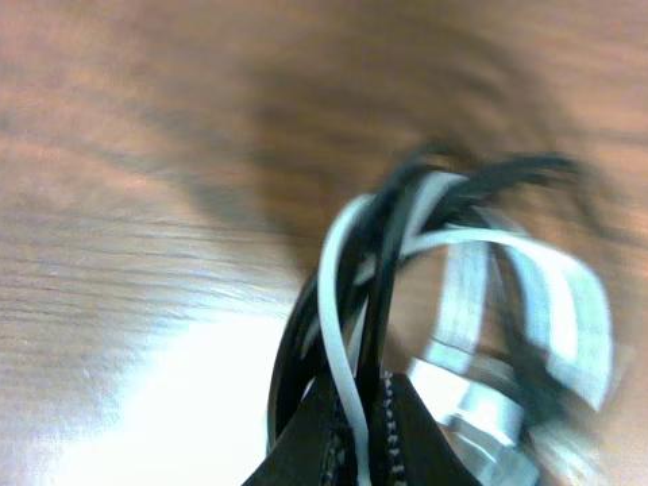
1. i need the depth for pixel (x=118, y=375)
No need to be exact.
The distance between the lens and pixel (x=118, y=375) is 6 inches.
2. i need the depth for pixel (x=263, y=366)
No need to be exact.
The distance between the lens and pixel (x=263, y=366) is 6 inches.
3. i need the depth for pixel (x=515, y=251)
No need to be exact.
The distance between the lens and pixel (x=515, y=251) is 6 inches.
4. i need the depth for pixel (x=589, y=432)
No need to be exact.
The distance between the lens and pixel (x=589, y=432) is 7 inches.
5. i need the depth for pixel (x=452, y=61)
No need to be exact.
The distance between the lens and pixel (x=452, y=61) is 6 inches.
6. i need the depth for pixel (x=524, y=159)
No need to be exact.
The distance between the lens and pixel (x=524, y=159) is 6 inches.
